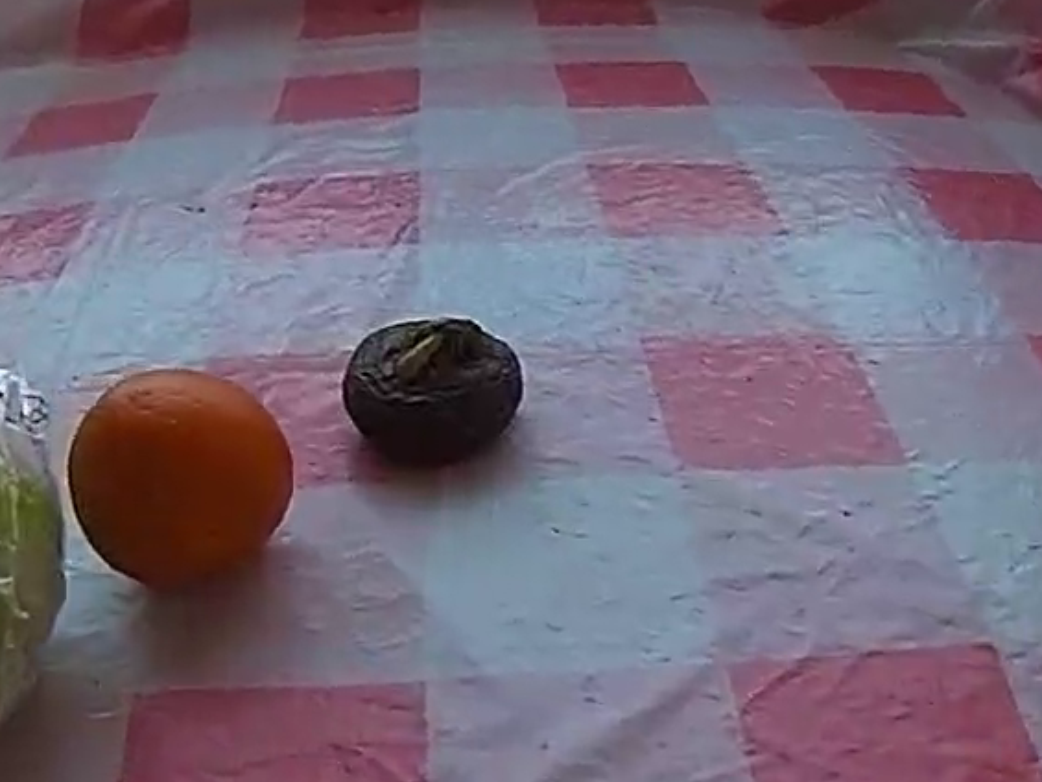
Next: the dark wrinkled round fruit at pixel (x=436, y=390) or the firm orange at pixel (x=179, y=473), which is closer to the camera?

firm orange

Measure the width of the dark wrinkled round fruit at pixel (x=436, y=390) from the image. (Unit: millimeters) Number only.

40

The firm orange at pixel (x=179, y=473) width, in millimeters? Number only.

42

